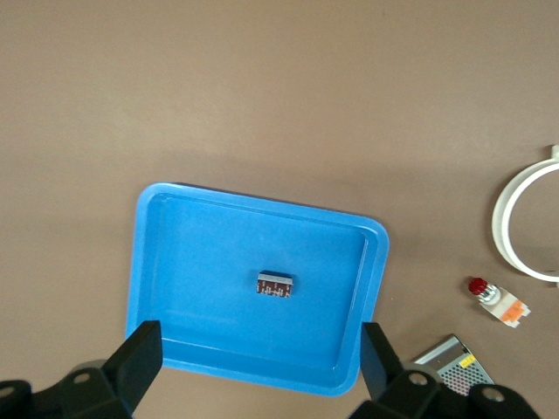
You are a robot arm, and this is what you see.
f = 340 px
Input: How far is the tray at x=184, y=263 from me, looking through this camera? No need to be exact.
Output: About 48 centimeters from the camera.
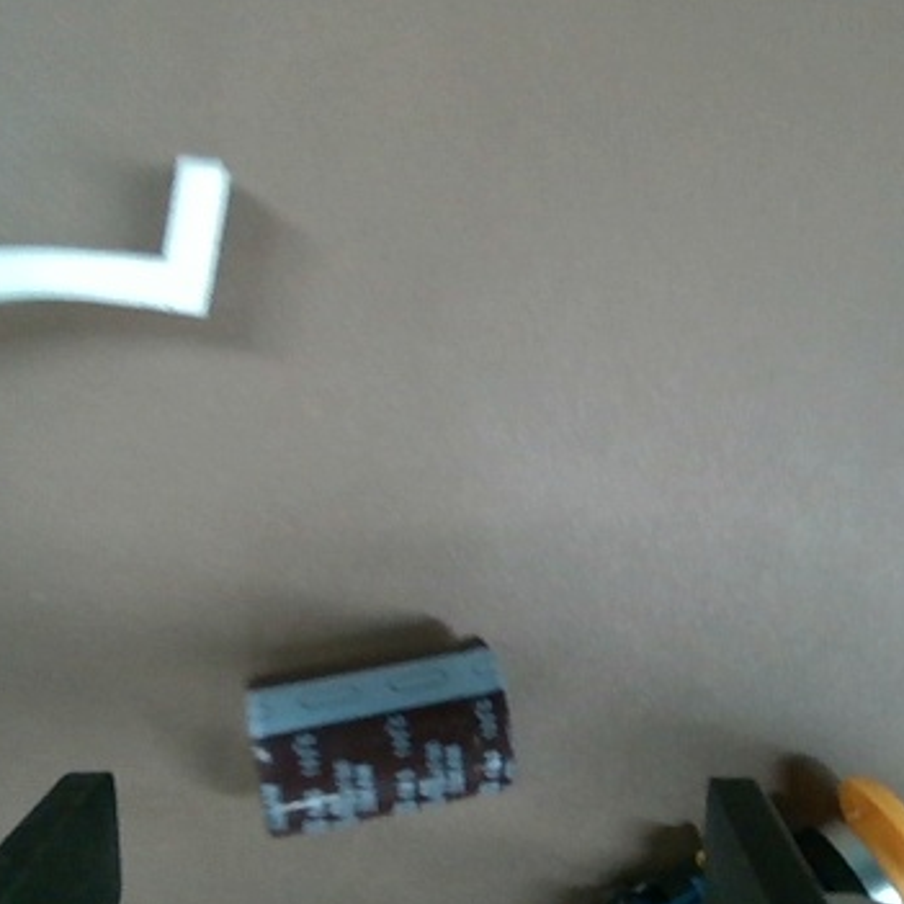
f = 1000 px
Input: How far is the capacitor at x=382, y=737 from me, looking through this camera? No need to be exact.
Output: About 18 centimeters from the camera.
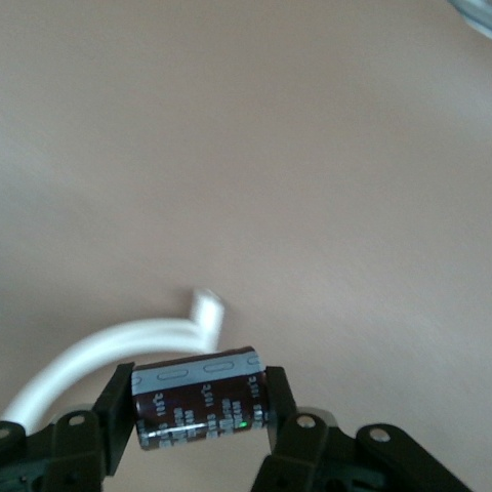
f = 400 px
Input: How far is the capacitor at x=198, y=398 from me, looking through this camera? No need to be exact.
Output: About 14 centimeters from the camera.
